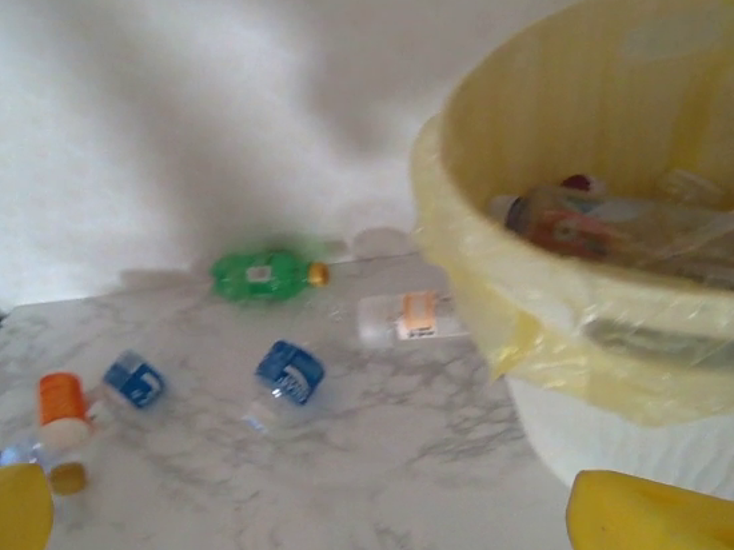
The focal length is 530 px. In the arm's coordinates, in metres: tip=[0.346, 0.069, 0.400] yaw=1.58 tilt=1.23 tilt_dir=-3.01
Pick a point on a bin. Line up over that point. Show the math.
Bin: pixel (614, 90)
Going straight down, the gripper lands: below the picture
Error right in the picture ≈ 0.173 m
Error up in the picture ≈ 0.310 m
Picture right, in the arm's axes = (cos(yaw), sin(yaw)) = (cos(1.58), sin(1.58)) = (-0.009, 1.000)
Picture up, in the arm's axes = (-sin(yaw), cos(yaw)) = (-1.000, -0.009)
Move = error right × picture right + error up × picture up = 0.173 × (-0.009, 1.000) + 0.310 × (-1.000, -0.009) = (-0.312, 0.170) m
New position = tip + move = (0.346, 0.069) + (-0.312, 0.170) = (0.034, 0.239) m
Length of the move = √((-0.312)² + 0.170²) = 0.355 m
Lined up before moving (within 0.02 m)? 0.355 ≥ 0.02, so no
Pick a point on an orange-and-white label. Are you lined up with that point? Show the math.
Orange-and-white label: pixel (418, 321)
Going straight down, the gripper lands: below the picture
Error right in the picture ≈ -0.002 m
Error up in the picture ≈ 0.311 m
Picture right, in the arm's axes = (cos(yaw), sin(yaw)) = (cos(1.58), sin(1.58)) = (-0.009, 1.000)
Picture up, in the arm's axes = (-sin(yaw), cos(yaw)) = (-1.000, -0.009)
Move = error right × picture right + error up × picture up = -0.002 × (-0.009, 1.000) + 0.311 × (-1.000, -0.009) = (-0.311, -0.005) m
New position = tip + move = (0.346, 0.069) + (-0.311, -0.005) = (0.035, 0.064) m
Length of the move = √((-0.311)² + (-0.005)²) = 0.311 m
Lined up (within 0.02 m)? 0.311 ≥ 0.02, so no
